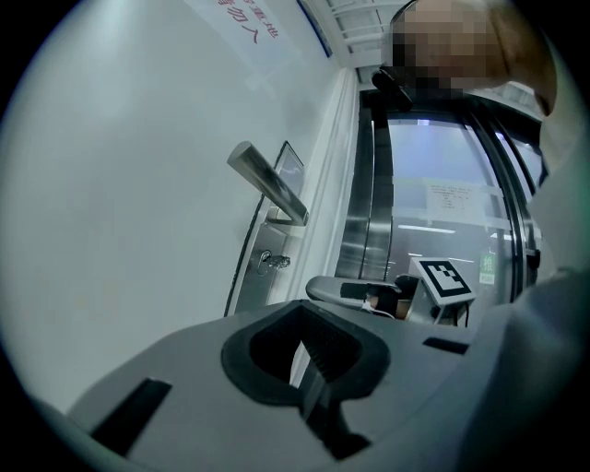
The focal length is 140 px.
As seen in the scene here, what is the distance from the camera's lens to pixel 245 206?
0.169 m

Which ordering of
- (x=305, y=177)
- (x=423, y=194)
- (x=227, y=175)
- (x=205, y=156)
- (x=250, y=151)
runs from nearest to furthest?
(x=250, y=151), (x=205, y=156), (x=227, y=175), (x=305, y=177), (x=423, y=194)

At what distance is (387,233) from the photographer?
0.513 m

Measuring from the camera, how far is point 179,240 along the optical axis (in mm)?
108

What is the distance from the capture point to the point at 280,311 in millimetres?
88

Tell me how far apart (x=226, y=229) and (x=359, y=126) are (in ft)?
2.985

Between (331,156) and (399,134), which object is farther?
(399,134)

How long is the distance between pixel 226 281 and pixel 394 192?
70.8cm

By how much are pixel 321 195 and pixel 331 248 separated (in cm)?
11.4

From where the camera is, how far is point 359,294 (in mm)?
128

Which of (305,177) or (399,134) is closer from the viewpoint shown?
(305,177)

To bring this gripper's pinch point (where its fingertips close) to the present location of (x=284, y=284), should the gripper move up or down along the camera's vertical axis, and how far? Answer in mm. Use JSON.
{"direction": "down", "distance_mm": 29}

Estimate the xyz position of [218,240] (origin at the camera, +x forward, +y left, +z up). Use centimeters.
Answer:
(14.4, 8.6, -0.6)

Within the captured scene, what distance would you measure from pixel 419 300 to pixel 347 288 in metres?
0.072

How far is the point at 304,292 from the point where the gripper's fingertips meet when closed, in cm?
15.0

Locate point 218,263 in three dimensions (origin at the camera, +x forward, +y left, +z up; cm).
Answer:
(14.7, 8.9, -3.3)

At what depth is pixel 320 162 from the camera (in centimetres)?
27.0

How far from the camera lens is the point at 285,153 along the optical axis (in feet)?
0.679

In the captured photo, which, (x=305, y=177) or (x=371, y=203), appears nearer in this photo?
(x=305, y=177)

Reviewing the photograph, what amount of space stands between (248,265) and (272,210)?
8.1cm

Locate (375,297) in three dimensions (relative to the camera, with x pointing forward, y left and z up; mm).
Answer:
(122, -80, -63)

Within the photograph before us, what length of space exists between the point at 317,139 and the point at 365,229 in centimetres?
39.4

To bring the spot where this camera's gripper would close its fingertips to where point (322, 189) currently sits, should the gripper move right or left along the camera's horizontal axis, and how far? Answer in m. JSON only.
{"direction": "right", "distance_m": 0.045}

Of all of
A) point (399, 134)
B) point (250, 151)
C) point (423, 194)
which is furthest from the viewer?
point (399, 134)

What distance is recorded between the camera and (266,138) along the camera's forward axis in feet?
0.573

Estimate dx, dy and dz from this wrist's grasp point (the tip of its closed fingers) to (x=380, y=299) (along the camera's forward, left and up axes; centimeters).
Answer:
(1.0, -7.7, -1.1)

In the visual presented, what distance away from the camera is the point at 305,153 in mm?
260
